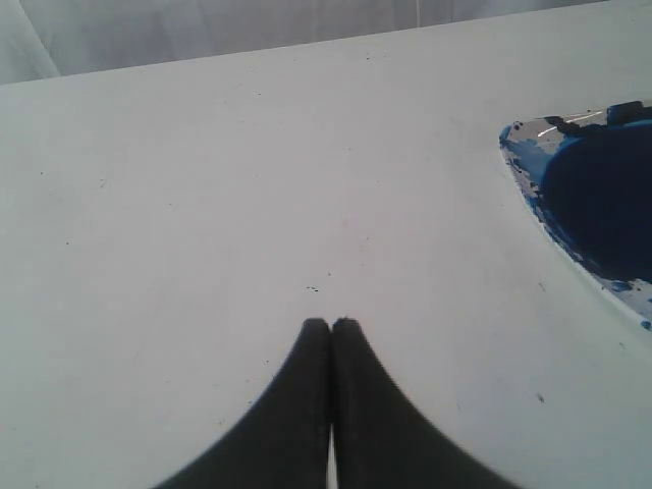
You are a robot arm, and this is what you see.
How far ahead of your fingertips is the dark navy paint pool at x=606, y=199, counting only the way the gripper faces?
about 21.2 cm
Is the target, the dark navy paint pool at x=606, y=199, left or right of where the fingers are?
right
